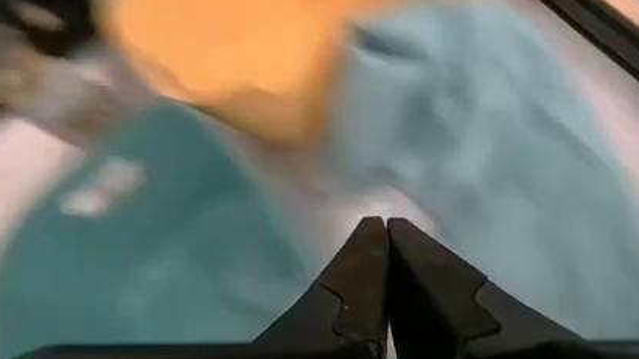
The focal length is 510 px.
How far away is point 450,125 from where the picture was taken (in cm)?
32.2

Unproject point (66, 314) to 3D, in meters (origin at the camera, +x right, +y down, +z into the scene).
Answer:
(-0.184, 0.098, 0.380)

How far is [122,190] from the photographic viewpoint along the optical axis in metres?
0.372

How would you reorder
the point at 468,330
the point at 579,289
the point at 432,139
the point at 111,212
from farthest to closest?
the point at 111,212, the point at 432,139, the point at 579,289, the point at 468,330

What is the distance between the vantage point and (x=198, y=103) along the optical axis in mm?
328

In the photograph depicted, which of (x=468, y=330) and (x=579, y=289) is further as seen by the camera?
(x=579, y=289)

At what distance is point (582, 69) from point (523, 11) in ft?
0.226

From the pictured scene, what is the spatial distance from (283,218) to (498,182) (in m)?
0.164

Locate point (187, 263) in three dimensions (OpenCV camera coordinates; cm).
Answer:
(-10.7, 6.8, 42.1)

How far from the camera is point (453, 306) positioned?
0.067m

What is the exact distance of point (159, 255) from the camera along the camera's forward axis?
428mm

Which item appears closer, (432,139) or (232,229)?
(432,139)

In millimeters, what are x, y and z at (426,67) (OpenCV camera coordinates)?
(72, -75, 333)

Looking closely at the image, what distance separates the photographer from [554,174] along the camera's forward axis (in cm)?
30.9

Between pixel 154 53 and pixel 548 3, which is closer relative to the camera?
pixel 548 3

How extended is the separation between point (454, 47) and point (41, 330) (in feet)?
1.123

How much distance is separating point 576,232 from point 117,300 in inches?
13.62

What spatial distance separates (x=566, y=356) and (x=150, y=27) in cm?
44.1

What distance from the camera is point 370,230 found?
9.7 centimetres

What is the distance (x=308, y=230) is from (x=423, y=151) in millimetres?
110

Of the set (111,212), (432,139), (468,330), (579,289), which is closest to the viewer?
(468,330)

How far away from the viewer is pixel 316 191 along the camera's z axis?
39.8 centimetres

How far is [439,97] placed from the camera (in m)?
0.334
